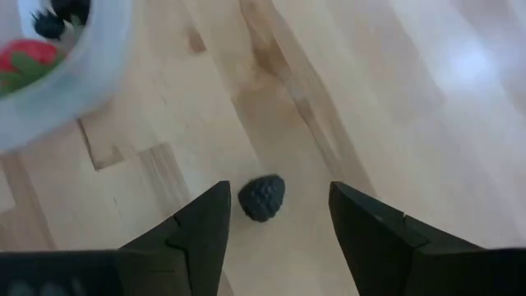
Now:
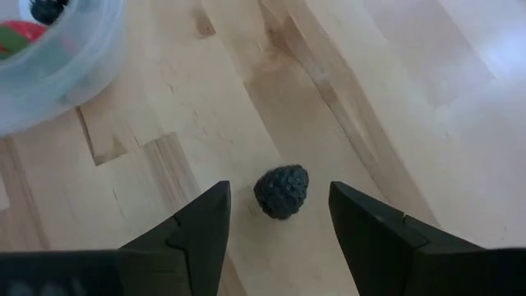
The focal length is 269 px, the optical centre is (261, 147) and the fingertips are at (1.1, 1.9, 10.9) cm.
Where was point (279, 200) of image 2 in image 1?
[260, 205]
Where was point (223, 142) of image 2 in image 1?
[212, 152]
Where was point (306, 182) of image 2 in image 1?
[283, 190]
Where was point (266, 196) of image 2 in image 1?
[249, 202]
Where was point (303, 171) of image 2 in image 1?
[280, 180]
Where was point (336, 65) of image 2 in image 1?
[314, 85]
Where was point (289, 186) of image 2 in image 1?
[268, 194]
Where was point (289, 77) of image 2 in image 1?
[272, 94]
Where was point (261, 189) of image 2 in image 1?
[244, 196]
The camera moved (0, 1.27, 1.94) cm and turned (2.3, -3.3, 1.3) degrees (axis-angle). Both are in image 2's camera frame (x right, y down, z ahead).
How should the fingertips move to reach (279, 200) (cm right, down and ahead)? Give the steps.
In image 1: (260, 205)
Lens distortion: small
With the camera's turn undone = (260, 205) rotated by (-2.3, 3.3, -1.3) degrees = (277, 216)
Shift in y = 216 - 200 = 16 px
Pixels from centre = 216 - 147 = 69 px
Depth = (focal length * move down - pixels from centre * move ahead) / shift = (269 * 1.27 - 69 * 1.94) / 16 = (341.63 - 133.86) / 16 = 207.77 / 16 = 13.0 cm
Right of the camera = (x - centre x) * depth / focal length = (279 - 261) * 13.0 / 269 = 0.9 cm
Down from the camera = (y - centre y) * depth / focal length = (200 - 147) * 13.0 / 269 = 2.6 cm
Offset = (right, down, depth) - fingertips = (0.9, 2.6, 13.0) - (1.1, 1.9, 10.9) = (-0.2, 0.7, 2.1) cm
Between the fingers? no
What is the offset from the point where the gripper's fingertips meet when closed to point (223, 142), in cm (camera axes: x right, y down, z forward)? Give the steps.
In image 1: (212, 152)
Lens distortion: small
With the camera's turn undone = (212, 152) rotated by (-2.3, 3.3, -1.3) degrees = (228, 164)
Shift in y = 164 - 142 = 22 px
Pixels from centre = 164 - 147 = 17 px
Depth = (focal length * move down - pixels from centre * move ahead) / shift = (269 * 1.27 - 17 * 1.94) / 22 = (341.63 - 32.98) / 22 = 308.65 / 22 = 14.0 cm
Right of the camera = (x - centre x) * depth / focal length = (223 - 261) * 14.0 / 269 = -2.0 cm
Down from the camera = (y - centre y) * depth / focal length = (142 - 147) * 14.0 / 269 = -0.3 cm
Offset = (right, down, depth) - fingertips = (-2.0, -0.3, 14.0) - (1.1, 1.9, 10.9) = (-3.1, -2.2, 3.1) cm
Between the fingers? no
